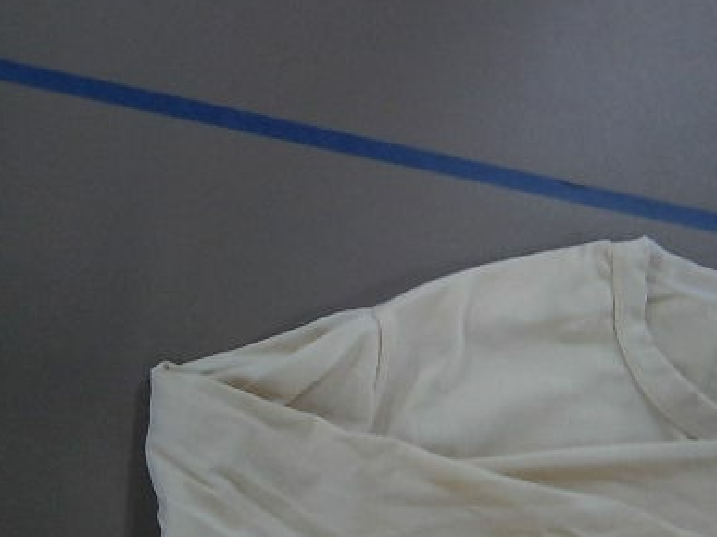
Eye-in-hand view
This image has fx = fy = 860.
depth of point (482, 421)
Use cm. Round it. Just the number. 36
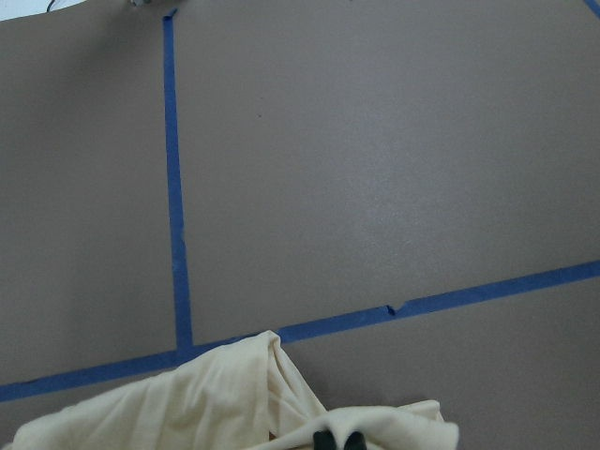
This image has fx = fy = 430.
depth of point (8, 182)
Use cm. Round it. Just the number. 34
